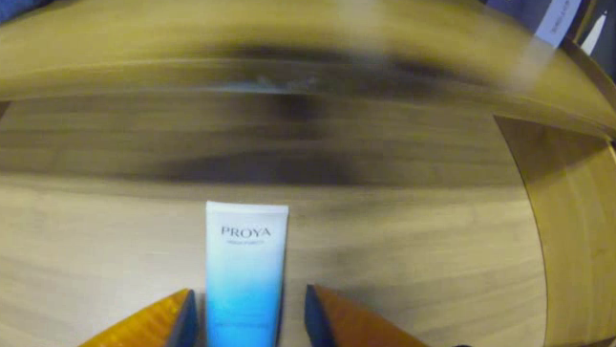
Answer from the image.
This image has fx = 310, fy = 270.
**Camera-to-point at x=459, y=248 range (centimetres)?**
20.1cm.

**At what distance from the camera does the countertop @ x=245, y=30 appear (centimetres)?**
10.2cm.

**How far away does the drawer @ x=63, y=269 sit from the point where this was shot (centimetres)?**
14.5cm.

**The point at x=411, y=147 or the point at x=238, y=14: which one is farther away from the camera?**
The point at x=411, y=147.

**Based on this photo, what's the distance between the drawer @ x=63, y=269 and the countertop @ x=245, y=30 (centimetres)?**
19.1cm.

